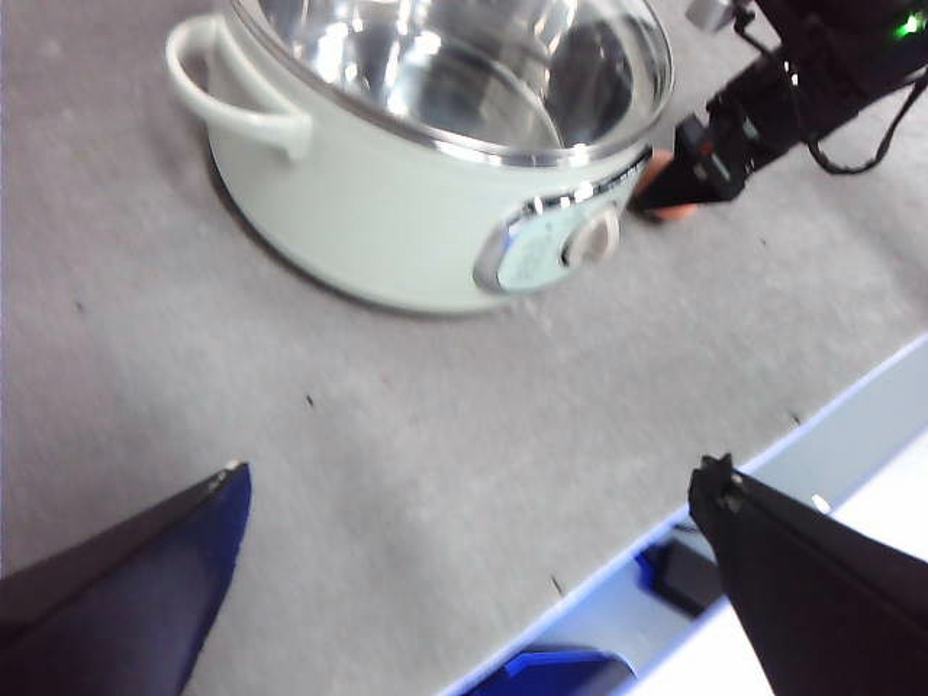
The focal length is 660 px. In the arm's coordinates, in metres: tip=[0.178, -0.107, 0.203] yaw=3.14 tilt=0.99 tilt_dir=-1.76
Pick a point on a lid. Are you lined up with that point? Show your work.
Lid: pixel (532, 83)
Where the gripper would land if lowered straight down: (353, 663)
Gap right in the picture ~ 0.080 m
Gap up in the picture ~ 0.360 m
Picture right, in the arm's axes = (cos(yaw), sin(yaw)) = (cos(3.14), sin(3.14)) = (-1.000, 0.002)
Picture up, in the arm's axes = (-sin(yaw), cos(yaw)) = (-0.002, -1.000)
Move = gap right * picture right + gap up * picture up = 0.080 * (-1.000, 0.002) + 0.360 * (-0.002, -1.000) = (-0.081, -0.360) m
Goal = tip + move = (0.178, -0.107) + (-0.081, -0.360) = (0.097, -0.467) m
Distance to move = sqrt((-0.081)**2 + (-0.360)**2) = 0.369 m
Lined up (within 0.02 m)? 0.369 >= 0.02, so no
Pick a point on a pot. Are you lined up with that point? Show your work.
Pot: pixel (440, 155)
Where the gripper would land if lowered straight down: (353, 663)
Gap right in the picture ~ 0.002 m
Gap up in the picture ~ 0.172 m
Picture right, in the arm's axes = (cos(yaw), sin(yaw)) = (cos(3.14), sin(3.14)) = (-1.000, 0.002)
Picture up, in the arm's axes = (-sin(yaw), cos(yaw)) = (-0.002, -1.000)
Move = gap right * picture right + gap up * picture up = 0.002 * (-1.000, 0.002) + 0.172 * (-0.002, -1.000) = (-0.002, -0.172) m
Goal = tip + move = (0.178, -0.107) + (-0.002, -0.172) = (0.176, -0.279) m
Distance to move = sqrt((-0.002)**2 + (-0.172)**2) = 0.172 m
Lined up (within 0.02 m)? 0.172 >= 0.02, so no
